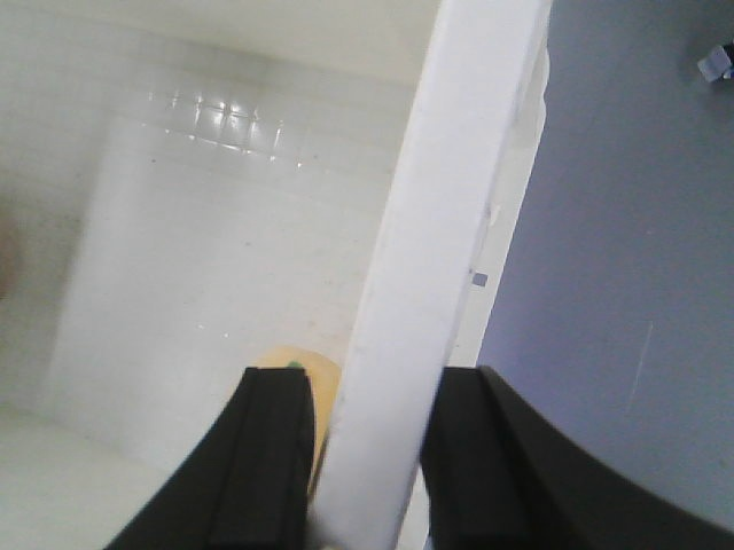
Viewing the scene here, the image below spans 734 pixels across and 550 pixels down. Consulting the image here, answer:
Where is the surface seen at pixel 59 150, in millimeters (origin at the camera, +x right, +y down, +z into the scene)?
(-201, -69, 374)

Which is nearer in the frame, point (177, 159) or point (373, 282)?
point (373, 282)

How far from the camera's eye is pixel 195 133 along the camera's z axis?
353mm

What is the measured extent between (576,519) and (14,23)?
455 mm

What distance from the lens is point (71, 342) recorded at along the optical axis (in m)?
0.367

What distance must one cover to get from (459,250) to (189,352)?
0.286m

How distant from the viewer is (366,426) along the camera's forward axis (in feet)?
0.310

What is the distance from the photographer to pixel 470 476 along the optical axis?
0.281 feet

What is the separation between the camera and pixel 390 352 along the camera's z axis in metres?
0.096

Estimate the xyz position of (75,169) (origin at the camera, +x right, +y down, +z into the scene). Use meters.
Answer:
(-0.189, -0.057, 0.371)

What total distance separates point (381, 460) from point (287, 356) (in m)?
0.243

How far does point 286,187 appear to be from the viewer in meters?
0.340

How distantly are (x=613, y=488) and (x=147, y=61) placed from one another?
36.7 centimetres

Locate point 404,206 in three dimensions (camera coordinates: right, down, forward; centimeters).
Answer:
(0.7, -0.9, 9.7)

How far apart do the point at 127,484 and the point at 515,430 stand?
0.976 ft

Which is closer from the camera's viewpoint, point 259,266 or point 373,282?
point 373,282

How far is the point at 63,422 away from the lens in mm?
365

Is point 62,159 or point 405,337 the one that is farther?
point 62,159

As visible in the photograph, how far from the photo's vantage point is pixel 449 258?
97 mm

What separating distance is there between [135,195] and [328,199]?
127mm

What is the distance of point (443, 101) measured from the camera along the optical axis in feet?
0.319
